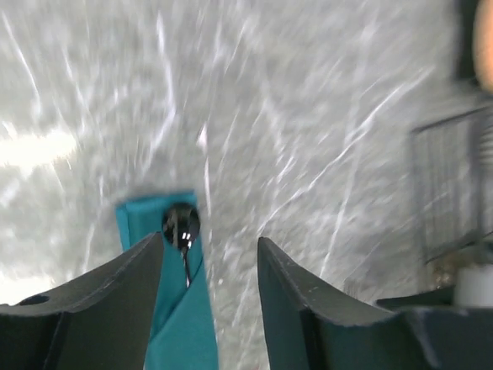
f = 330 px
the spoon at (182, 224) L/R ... Left
